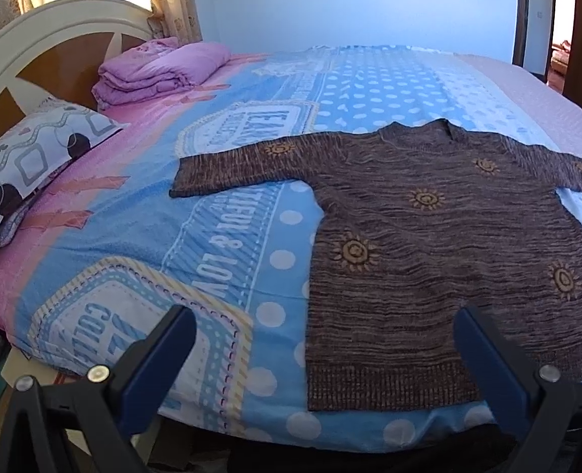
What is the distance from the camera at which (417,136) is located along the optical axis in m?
0.539

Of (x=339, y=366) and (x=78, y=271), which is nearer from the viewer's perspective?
(x=339, y=366)

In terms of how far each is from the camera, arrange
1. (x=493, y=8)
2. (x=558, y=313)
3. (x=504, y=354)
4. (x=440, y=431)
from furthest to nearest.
(x=493, y=8) → (x=558, y=313) → (x=440, y=431) → (x=504, y=354)

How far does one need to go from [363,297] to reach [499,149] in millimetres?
423

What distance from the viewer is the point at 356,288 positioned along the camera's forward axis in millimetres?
318

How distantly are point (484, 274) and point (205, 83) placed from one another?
3.643 ft

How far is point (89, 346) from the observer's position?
0.289 meters

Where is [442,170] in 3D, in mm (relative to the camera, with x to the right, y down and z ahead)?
(245, -106, 450)

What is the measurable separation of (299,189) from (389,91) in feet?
1.698

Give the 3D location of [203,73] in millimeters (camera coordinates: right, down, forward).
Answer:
(-358, -627, 1054)

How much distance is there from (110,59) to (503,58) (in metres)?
2.736

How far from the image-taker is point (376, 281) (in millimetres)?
321

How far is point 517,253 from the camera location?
11.99 inches

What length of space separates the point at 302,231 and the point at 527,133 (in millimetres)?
591

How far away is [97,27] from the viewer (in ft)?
2.931

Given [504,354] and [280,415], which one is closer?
[504,354]

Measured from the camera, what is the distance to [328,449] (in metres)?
0.239

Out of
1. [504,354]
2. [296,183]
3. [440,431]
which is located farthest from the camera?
[296,183]

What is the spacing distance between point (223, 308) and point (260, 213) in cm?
15.4

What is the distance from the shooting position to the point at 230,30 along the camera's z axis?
6.862ft

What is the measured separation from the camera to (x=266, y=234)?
15.52 inches

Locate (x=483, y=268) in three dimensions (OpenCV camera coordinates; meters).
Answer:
(0.213, 0.039, 0.296)

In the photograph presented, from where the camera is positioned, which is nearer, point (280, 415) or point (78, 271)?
point (280, 415)
